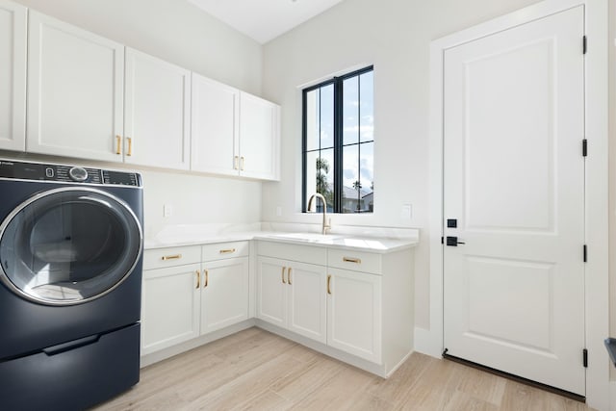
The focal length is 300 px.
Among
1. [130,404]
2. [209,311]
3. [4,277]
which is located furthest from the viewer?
[209,311]

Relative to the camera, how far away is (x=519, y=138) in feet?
6.42

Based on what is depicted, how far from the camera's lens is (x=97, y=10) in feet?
7.67

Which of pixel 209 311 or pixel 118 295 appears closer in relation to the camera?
pixel 118 295

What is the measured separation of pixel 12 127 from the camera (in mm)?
1728

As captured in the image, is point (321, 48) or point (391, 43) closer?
point (391, 43)

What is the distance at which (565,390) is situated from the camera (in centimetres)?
179

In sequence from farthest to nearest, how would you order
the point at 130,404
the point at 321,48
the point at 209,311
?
the point at 321,48 → the point at 209,311 → the point at 130,404

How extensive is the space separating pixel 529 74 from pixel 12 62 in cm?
307

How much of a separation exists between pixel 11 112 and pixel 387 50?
8.54 feet

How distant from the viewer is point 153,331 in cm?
208

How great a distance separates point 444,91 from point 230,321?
8.13 feet

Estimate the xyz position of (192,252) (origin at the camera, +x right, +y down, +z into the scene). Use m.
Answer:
(-0.88, 0.36, 2.30)

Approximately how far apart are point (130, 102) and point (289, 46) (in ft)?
6.09

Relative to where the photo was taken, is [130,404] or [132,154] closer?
[130,404]

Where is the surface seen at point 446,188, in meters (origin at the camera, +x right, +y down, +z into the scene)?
(1.02, -0.13, 2.24)

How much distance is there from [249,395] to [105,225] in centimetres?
129

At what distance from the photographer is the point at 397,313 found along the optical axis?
214 centimetres

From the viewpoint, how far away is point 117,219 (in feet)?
5.69

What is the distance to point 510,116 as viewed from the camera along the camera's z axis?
1.99m

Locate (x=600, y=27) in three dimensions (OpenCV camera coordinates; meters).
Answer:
(1.62, -0.99, 1.69)

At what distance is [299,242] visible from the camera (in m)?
2.36

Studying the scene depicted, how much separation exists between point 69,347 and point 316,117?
8.96 feet
